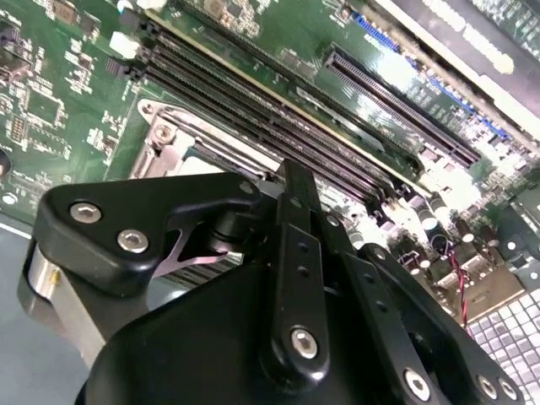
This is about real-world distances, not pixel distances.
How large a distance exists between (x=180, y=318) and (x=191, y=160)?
0.117 meters

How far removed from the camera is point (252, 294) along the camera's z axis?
7.7cm

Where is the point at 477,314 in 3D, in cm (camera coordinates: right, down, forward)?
(12.0, 6.5, 18.9)

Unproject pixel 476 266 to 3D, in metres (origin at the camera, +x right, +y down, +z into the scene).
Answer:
(0.121, 0.038, 0.193)

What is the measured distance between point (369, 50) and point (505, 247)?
0.140 m

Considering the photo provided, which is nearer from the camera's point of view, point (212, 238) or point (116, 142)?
point (212, 238)

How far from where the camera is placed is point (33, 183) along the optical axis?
7.68 inches

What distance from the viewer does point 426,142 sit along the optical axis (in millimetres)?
164

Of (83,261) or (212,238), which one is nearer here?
(83,261)

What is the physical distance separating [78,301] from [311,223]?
0.251 ft

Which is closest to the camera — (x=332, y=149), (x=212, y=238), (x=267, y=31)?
(x=212, y=238)

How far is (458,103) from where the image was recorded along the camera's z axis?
0.153m

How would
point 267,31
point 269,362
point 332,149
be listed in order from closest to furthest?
point 269,362 < point 267,31 < point 332,149

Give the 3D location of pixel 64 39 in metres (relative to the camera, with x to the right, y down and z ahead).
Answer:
(-0.090, -0.071, 0.146)

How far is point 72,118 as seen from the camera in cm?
16.9

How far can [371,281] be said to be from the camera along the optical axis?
9.1cm

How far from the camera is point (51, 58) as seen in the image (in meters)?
0.152

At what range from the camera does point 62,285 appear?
0.070 meters

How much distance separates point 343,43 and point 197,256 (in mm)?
106

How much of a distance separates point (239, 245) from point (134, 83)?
0.099m

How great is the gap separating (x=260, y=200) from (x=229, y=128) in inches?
2.67

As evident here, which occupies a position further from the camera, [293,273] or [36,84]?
[36,84]

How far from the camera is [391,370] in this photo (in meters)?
0.064
